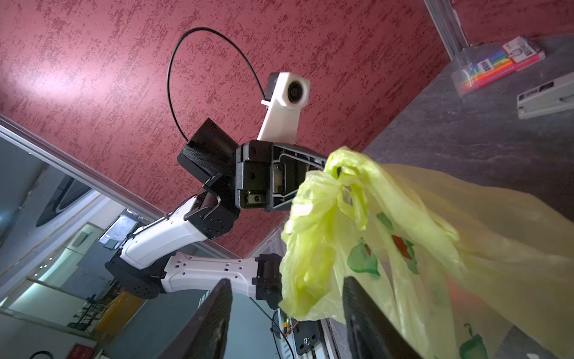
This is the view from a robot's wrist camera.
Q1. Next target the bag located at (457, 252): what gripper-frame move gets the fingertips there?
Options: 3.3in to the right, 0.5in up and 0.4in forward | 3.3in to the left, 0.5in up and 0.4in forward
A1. 3.3in to the right, 0.5in up and 0.4in forward

